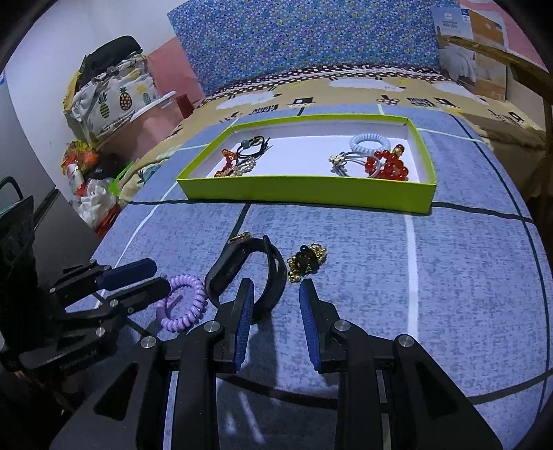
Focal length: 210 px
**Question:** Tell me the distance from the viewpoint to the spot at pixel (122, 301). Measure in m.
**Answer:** 0.117

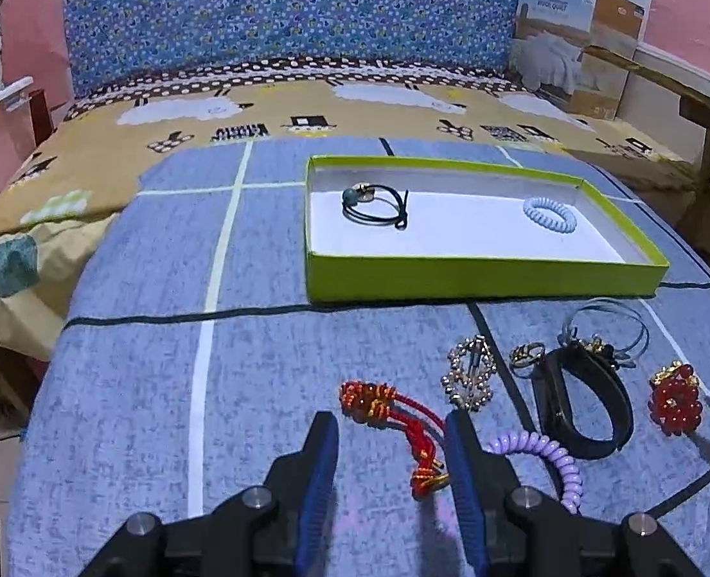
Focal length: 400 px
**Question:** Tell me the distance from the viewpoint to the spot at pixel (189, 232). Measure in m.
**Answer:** 0.281

